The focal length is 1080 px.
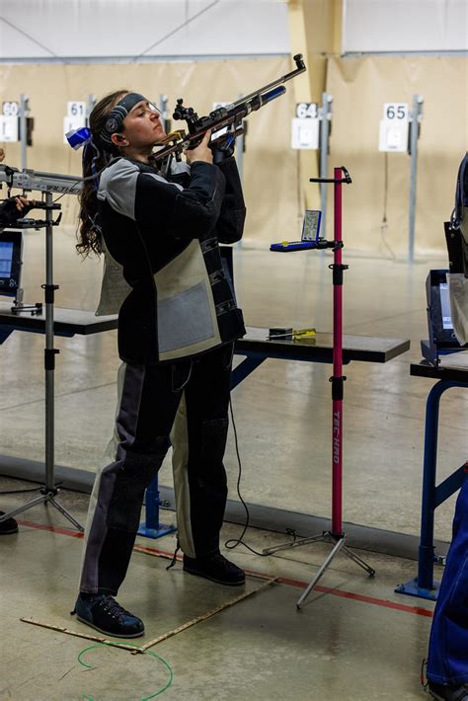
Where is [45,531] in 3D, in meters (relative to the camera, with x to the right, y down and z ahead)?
(-0.70, 0.67, 3.99)

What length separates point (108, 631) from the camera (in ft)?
10.2

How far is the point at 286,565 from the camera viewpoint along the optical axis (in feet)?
12.1

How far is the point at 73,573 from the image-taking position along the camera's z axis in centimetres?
359

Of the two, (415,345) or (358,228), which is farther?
(358,228)

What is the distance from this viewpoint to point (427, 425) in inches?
136

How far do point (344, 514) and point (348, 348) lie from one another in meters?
0.87

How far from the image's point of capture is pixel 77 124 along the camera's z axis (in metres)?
16.3

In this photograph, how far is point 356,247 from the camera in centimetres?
1462

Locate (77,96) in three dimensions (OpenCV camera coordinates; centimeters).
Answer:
(-238, -386, 1639)

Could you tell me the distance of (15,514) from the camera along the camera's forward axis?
3.98m

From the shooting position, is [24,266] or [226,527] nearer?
[226,527]

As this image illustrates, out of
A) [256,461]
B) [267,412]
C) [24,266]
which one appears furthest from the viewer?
[24,266]

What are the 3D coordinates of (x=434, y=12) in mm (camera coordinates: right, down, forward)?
(2521, -4243, 13547)

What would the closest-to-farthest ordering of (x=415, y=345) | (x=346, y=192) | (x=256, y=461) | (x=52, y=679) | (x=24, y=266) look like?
1. (x=52, y=679)
2. (x=256, y=461)
3. (x=415, y=345)
4. (x=24, y=266)
5. (x=346, y=192)

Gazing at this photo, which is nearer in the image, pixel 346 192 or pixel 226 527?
pixel 226 527

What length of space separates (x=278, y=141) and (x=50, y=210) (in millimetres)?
11236

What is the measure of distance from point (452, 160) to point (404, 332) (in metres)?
6.05

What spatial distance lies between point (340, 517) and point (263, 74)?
12003 mm

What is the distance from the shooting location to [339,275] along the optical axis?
3.47 metres

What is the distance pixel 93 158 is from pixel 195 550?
1309 millimetres

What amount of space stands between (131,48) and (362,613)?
13.5 meters

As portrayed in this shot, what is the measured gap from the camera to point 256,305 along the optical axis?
967cm
